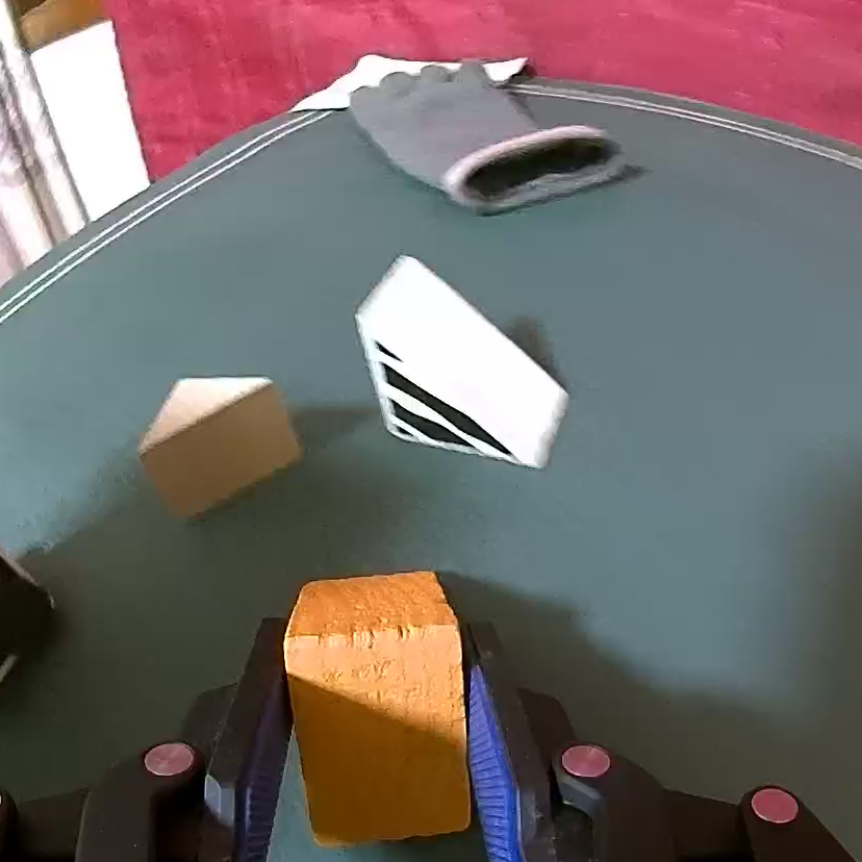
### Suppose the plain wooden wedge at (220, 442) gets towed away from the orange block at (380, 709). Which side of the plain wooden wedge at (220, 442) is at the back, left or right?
right

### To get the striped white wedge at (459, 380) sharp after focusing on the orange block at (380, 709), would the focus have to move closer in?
no

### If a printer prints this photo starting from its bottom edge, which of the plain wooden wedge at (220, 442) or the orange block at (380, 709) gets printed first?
the orange block

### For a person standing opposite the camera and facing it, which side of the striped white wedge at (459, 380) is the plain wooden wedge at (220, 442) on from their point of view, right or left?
right

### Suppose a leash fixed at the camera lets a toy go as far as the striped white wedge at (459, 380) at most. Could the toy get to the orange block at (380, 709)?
yes

